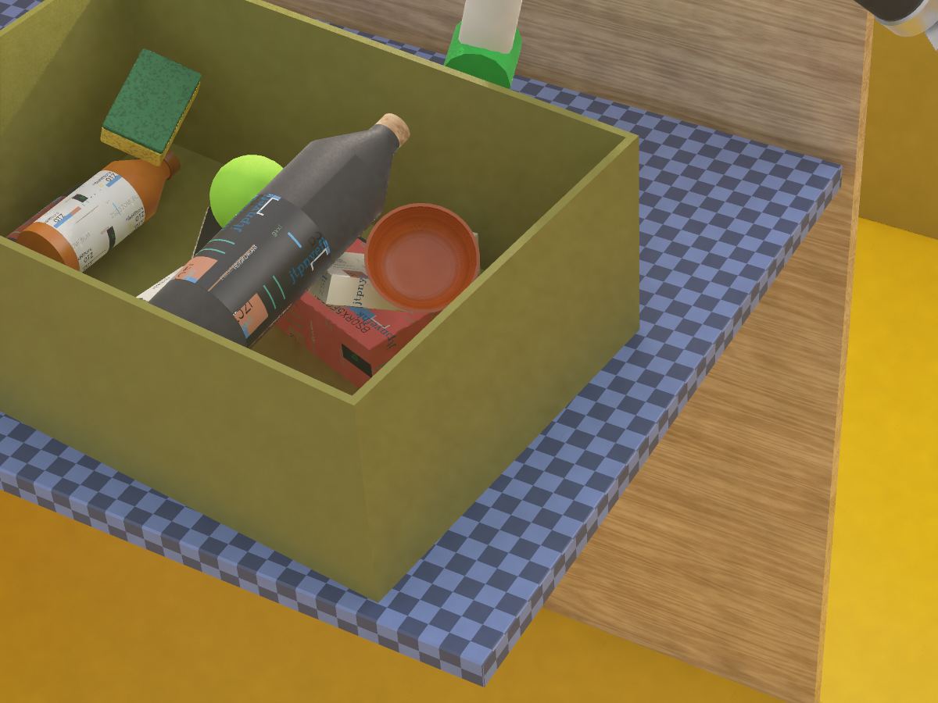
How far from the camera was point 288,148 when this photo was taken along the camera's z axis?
217.1 centimetres

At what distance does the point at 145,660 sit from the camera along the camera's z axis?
2.896 metres

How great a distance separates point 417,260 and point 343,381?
5.92 inches

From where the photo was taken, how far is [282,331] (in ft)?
6.717

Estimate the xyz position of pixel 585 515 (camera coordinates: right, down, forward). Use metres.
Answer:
(0.098, 0.138, 1.853)

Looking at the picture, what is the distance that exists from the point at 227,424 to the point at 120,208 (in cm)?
37.6

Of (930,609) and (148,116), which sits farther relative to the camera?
(930,609)

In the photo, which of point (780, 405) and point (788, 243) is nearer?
point (788, 243)

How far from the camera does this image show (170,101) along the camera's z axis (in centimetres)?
210.8

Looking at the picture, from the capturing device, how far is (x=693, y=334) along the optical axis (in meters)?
2.017

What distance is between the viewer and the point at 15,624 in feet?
9.699

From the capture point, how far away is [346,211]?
186.9cm

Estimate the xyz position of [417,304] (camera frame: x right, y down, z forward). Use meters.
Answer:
(-0.045, -0.041, 1.890)

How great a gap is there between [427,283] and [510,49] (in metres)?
0.283

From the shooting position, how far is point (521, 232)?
6.673ft

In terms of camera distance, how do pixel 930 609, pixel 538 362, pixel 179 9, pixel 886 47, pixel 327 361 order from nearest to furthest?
pixel 538 362 → pixel 327 361 → pixel 179 9 → pixel 930 609 → pixel 886 47

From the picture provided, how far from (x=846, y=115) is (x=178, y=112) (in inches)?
25.77

